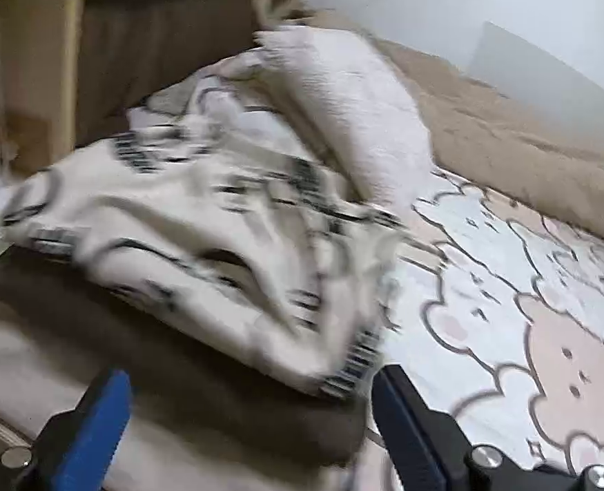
(1) What is the distance between the camera and point (368, 471)? Measure in centimetres.
Solution: 34.3 centimetres
(2) Say the depth of point (282, 118). Measure in centimetres.
Solution: 72.0 centimetres
(3) Point (170, 327) or point (364, 451): which one is farther away from the camera?
Solution: point (364, 451)
(4) How far back is point (316, 314) relative to point (65, 277), as seen by the camera? Measure in centimetres.
Solution: 4.0 centimetres
(5) Please tell me the depth of point (138, 365) as seen from the camera. Measure in centimetres.
Solution: 20.2 centimetres
